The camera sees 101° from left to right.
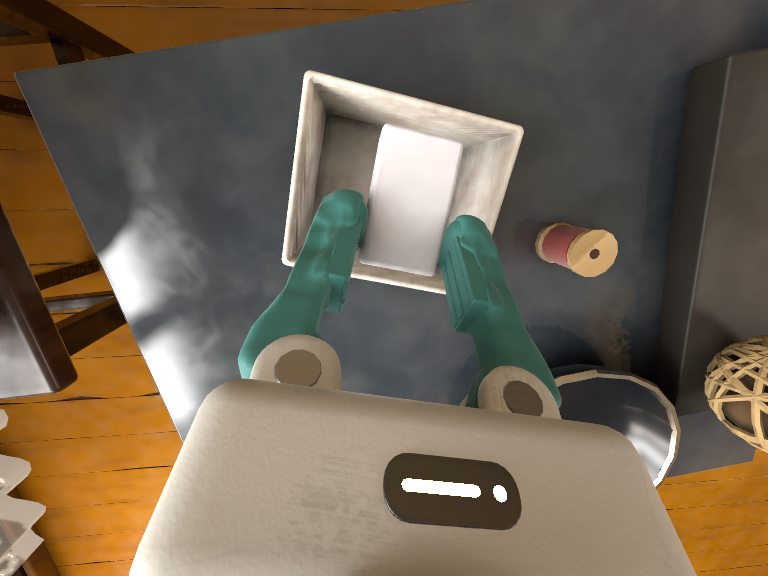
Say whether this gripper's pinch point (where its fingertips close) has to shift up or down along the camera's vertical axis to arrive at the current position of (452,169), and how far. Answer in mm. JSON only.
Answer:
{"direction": "up", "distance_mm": 20}

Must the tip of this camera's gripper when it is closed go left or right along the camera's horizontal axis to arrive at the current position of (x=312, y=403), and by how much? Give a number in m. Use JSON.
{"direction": "left", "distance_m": 0.018}

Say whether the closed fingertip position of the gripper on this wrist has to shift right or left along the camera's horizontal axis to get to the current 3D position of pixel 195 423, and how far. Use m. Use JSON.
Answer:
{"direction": "left", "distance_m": 0.033}

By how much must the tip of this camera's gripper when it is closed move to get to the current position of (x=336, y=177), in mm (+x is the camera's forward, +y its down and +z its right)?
(88, -50, -38)

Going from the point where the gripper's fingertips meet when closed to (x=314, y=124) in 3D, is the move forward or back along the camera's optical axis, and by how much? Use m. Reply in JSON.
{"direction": "forward", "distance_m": 0.041}

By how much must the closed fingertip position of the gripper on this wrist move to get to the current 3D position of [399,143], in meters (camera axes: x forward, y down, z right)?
(-0.009, -0.028, -0.002)

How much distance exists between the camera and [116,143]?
0.643 ft

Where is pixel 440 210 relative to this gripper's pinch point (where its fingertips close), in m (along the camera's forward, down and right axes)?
(-0.005, -0.006, 0.013)

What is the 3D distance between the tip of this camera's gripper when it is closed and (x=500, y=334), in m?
0.054

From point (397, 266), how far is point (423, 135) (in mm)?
47

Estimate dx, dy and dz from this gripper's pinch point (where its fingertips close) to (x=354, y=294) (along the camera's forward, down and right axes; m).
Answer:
(0.116, 0.027, -0.029)

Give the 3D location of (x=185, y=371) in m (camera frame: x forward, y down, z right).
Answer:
(0.246, 0.064, -0.153)

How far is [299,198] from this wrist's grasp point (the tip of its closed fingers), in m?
0.065

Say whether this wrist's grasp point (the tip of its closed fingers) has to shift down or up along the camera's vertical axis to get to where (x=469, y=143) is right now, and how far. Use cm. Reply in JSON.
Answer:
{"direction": "up", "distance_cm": 6.6}

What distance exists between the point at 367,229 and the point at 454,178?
0.036 meters

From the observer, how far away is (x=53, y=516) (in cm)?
90.0

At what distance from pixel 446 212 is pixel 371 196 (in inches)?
1.10

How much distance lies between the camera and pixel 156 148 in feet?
0.651

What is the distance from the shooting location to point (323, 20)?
59.5cm

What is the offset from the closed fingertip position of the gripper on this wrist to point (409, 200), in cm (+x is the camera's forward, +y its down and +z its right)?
(-0.7, -0.9, 0.2)
